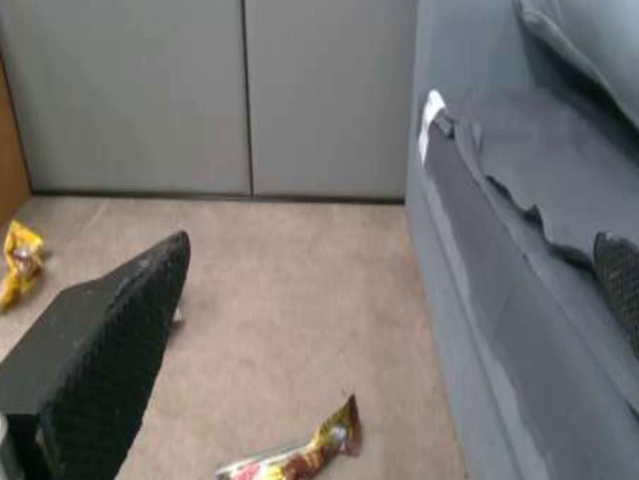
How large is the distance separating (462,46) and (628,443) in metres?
0.735

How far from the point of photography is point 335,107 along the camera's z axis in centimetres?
112.4

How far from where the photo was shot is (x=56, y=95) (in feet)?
3.809

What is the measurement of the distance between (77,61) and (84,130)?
0.129m

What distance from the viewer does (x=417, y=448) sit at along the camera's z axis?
61.7 cm

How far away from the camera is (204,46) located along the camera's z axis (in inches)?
43.17

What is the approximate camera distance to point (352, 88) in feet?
3.617

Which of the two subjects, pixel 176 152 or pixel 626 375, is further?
pixel 176 152

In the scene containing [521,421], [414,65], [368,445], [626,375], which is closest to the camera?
[626,375]

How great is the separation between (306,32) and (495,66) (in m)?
0.428

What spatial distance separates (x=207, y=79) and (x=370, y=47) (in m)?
0.394

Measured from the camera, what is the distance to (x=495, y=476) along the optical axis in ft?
1.447

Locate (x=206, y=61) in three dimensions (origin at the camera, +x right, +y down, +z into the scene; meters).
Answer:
(-0.266, -0.317, 1.109)

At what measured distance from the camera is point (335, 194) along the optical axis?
1.209 metres

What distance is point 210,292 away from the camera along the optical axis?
89.0cm

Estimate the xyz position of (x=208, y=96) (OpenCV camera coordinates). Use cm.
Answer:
(-26.8, -26.2, 114.0)

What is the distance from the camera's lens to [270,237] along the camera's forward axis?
105.0 centimetres

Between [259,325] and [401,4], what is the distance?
24.48 inches

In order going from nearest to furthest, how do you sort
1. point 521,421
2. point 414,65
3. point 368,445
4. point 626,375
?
point 626,375 → point 521,421 → point 368,445 → point 414,65

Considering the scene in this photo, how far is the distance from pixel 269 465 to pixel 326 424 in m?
0.088

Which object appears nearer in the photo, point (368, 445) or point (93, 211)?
point (368, 445)

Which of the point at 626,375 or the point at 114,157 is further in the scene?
the point at 114,157

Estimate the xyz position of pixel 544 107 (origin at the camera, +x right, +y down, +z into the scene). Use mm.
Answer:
(392, -174, 776)
